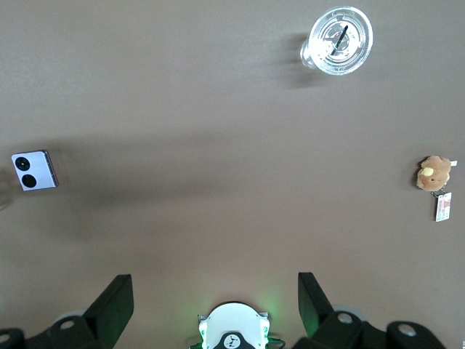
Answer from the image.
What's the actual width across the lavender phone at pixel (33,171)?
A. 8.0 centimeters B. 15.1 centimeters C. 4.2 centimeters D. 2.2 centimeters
A

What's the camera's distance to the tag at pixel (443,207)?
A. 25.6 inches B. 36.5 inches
A

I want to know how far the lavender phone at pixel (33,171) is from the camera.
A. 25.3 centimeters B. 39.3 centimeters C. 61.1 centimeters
C

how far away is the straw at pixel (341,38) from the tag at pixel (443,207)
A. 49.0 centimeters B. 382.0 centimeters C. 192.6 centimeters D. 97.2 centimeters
A

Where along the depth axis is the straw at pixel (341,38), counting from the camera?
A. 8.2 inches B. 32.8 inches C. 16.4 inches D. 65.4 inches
C

